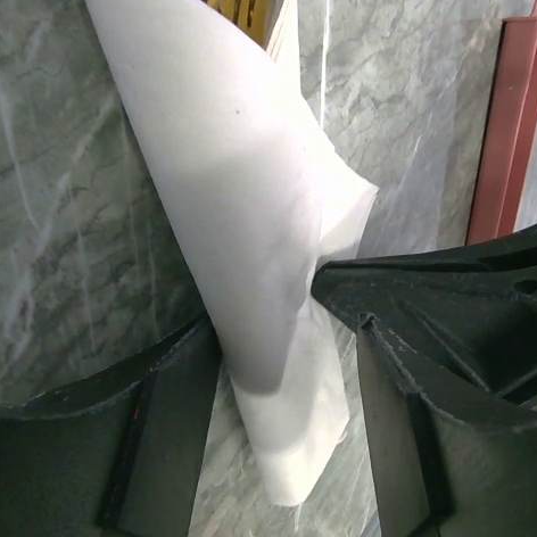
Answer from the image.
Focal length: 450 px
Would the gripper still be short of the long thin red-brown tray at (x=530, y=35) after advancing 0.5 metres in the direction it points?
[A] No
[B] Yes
A

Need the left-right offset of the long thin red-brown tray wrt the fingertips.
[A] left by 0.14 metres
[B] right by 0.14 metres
B

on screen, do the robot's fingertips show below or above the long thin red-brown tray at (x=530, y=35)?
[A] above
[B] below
B

